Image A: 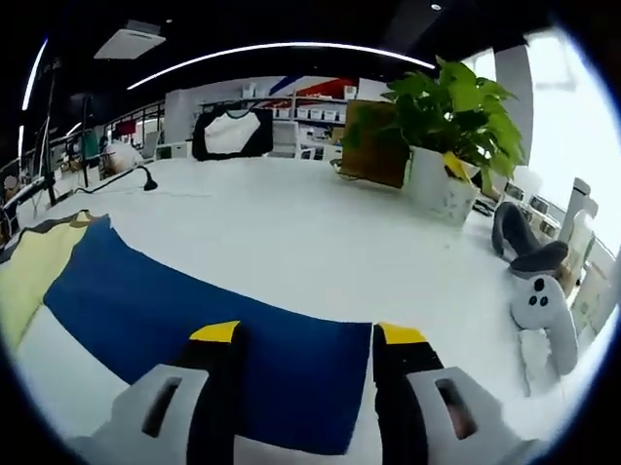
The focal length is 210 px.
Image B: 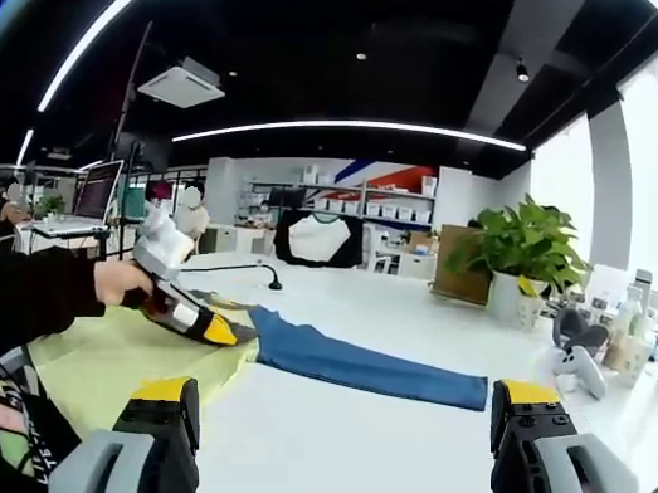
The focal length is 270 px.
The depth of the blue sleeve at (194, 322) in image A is 0.11 metres.
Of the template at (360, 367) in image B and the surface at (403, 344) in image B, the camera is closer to the template at (360, 367) in image B.
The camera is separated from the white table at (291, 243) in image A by 0.23 metres.
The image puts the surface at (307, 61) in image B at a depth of 2.61 metres.
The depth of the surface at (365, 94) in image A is 3.98 metres.
